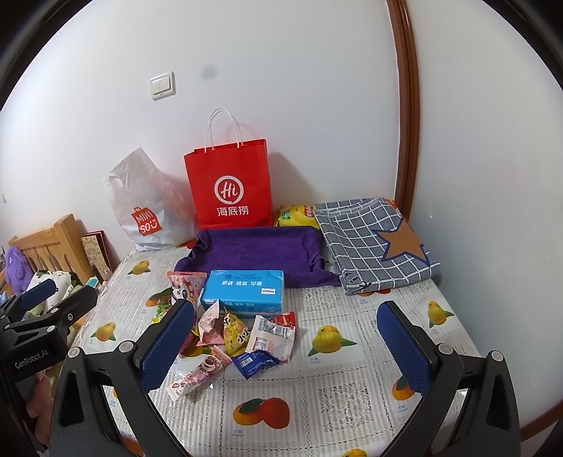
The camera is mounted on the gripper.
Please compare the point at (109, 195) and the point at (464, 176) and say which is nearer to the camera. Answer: The point at (464, 176)
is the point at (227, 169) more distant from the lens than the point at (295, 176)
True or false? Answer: False
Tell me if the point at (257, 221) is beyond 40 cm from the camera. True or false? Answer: True
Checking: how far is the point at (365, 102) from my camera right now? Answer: 56.3 cm
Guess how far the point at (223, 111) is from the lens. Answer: 56.2 cm
